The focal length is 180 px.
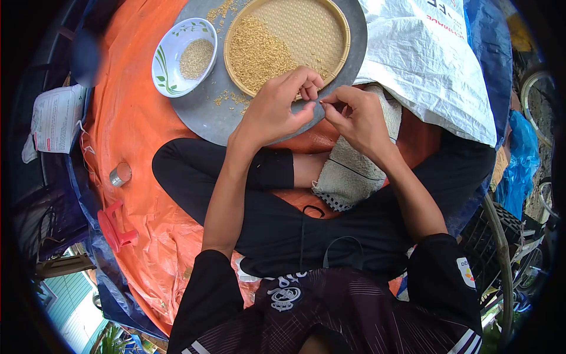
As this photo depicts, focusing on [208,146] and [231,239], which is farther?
[208,146]

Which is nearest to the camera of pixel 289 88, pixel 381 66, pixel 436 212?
pixel 289 88

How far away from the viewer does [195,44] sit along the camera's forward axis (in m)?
0.331

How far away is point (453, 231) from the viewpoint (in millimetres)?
296

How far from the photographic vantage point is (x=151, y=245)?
566 millimetres

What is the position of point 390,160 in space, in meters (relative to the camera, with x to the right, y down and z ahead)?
(0.148, -0.015, 0.236)

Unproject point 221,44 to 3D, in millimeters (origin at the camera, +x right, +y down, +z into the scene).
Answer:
(-165, -306, 338)

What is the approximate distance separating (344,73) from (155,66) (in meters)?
0.445

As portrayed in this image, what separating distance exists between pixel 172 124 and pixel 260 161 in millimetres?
272

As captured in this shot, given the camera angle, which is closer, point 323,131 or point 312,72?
point 312,72

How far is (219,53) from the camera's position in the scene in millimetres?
346

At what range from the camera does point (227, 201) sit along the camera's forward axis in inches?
10.85

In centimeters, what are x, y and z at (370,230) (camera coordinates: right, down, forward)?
(18.3, 13.3, 36.4)

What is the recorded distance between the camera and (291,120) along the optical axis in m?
0.239

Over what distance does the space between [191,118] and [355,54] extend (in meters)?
0.393

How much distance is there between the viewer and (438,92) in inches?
9.02

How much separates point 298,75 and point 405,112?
13.04 inches

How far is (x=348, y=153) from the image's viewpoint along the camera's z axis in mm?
356

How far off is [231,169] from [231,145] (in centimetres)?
3.6

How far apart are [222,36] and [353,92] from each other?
0.355m

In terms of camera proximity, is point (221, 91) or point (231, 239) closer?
point (231, 239)

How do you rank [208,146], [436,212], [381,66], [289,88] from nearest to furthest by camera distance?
1. [289,88]
2. [436,212]
3. [381,66]
4. [208,146]

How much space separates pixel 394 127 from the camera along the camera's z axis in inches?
12.49
